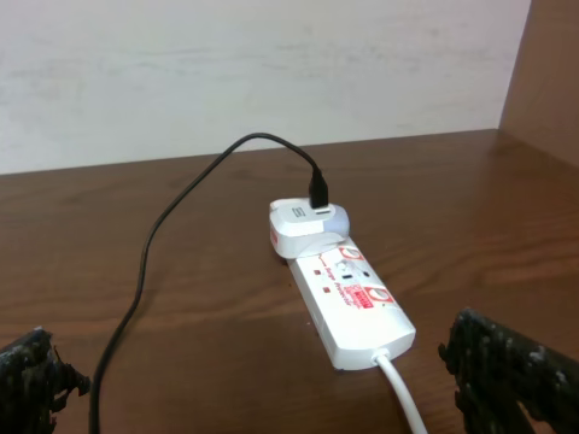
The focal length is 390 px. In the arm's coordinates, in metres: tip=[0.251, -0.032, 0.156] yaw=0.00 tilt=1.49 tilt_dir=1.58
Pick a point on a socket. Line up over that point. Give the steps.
Socket: pixel (354, 295)
Where the gripper would land: below the image
Offset right in the image ~ 0.086 m
Offset up in the image ~ 0.174 m
Image right, in the arm's axes = (cos(yaw), sin(yaw)) = (cos(0.00), sin(0.00)) = (1.000, 0.000)
Image up, in the arm's axes = (-sin(yaw), cos(yaw)) = (0.000, 1.000)
Move = offset right * image right + offset up * image up = 0.086 * (1.000, 0.000) + 0.174 * (0.000, 1.000) = (0.086, 0.174) m
Goal = tip + move = (0.251, -0.032) + (0.086, 0.174) = (0.337, 0.142) m
Distance to move = sqrt(0.086**2 + 0.174**2) = 0.194 m
Lined up before moving (within 0.02 m)? 0.194 >= 0.02, so no
